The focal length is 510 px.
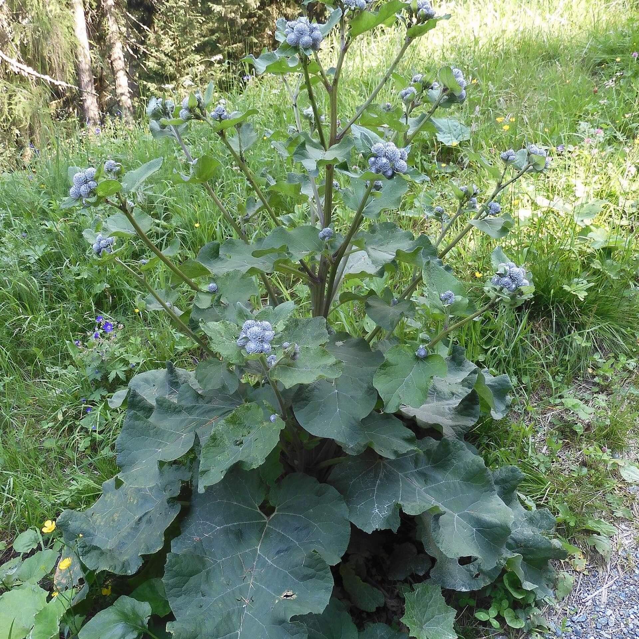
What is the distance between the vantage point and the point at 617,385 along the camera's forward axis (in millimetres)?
2570

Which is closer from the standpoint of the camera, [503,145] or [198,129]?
[503,145]

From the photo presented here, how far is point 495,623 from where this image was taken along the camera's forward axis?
5.88ft

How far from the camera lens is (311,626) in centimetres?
159

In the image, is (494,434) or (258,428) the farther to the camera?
(494,434)

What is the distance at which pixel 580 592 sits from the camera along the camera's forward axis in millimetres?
1949

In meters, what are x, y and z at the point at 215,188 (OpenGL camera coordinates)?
(-0.80, 1.01, -3.90)

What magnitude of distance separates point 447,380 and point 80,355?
2.08 m

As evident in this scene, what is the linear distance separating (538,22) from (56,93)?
1056cm

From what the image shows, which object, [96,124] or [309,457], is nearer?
[309,457]

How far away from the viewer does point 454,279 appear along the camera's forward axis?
5.22 feet

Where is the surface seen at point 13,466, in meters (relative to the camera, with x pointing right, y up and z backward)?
(-1.52, -0.73, -2.53)

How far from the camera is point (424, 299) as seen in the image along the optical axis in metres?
1.67

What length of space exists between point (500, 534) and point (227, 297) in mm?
1112

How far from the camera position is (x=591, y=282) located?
2.91m

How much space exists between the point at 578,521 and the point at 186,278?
1.84 m

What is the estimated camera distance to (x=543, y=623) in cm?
183

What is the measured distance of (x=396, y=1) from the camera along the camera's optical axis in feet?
4.53

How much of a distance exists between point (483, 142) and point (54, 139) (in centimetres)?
388

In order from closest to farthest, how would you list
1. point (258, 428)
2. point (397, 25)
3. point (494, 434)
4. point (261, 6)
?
1. point (258, 428)
2. point (494, 434)
3. point (397, 25)
4. point (261, 6)

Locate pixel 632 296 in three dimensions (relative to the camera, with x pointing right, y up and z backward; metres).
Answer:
(1.76, 0.13, -2.85)

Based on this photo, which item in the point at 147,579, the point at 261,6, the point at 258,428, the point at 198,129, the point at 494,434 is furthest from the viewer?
the point at 261,6

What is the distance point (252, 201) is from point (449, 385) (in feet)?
3.43
